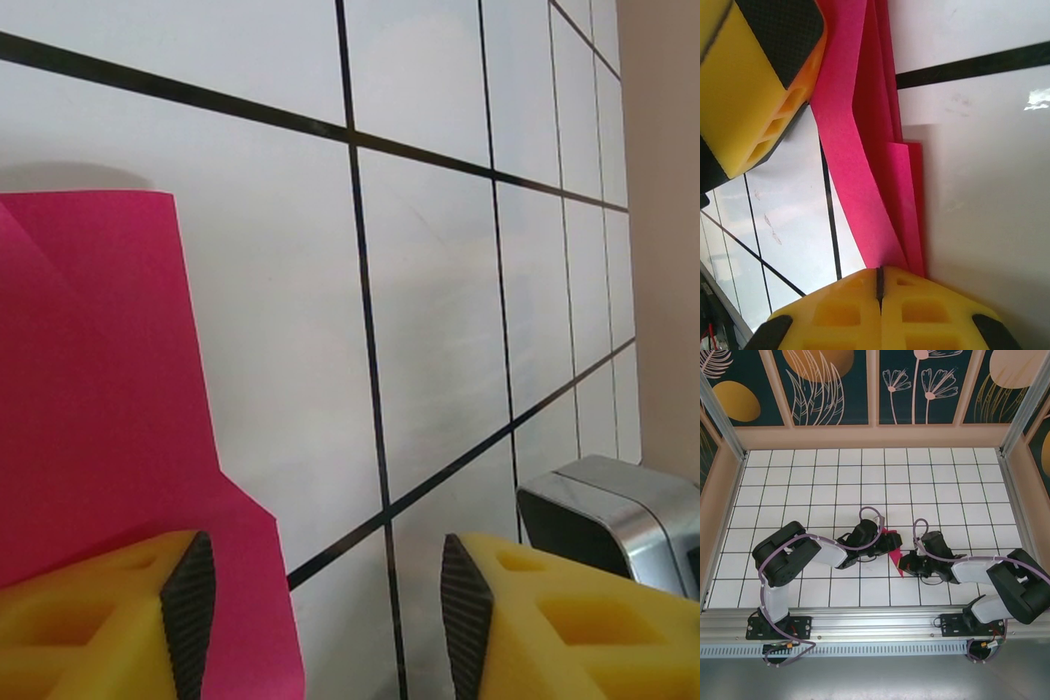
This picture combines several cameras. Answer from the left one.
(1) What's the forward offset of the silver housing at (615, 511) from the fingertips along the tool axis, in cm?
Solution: 2.2 centimetres.
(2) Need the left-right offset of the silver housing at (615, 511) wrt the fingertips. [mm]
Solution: Right: 58 millimetres.
